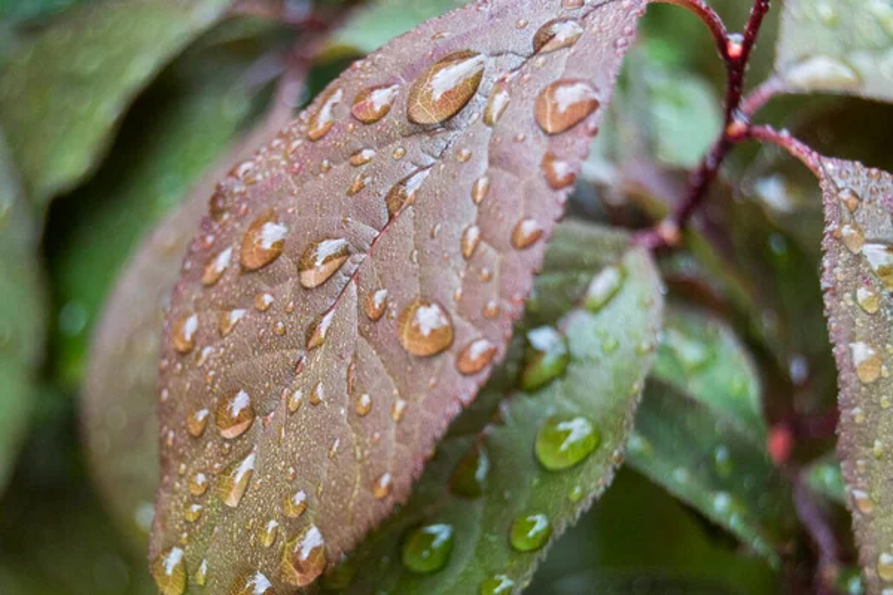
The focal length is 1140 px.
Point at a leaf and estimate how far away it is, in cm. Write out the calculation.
Pixel: (712, 433)
Edges: (670, 311), (774, 561)
Span in pixels = sqrt((774 - 670)**2 + (561 - 311)**2) = 271 px
Actual span ~ 2.2 cm
Depth = focal length * actual span / span in pixels = 1140 * 2.2 / 271 = 9.3 cm
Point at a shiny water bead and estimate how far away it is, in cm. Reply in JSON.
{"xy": [445, 88], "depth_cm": 7.1}
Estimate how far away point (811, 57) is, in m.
0.087
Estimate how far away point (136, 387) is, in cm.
10.2
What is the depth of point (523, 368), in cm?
8.3
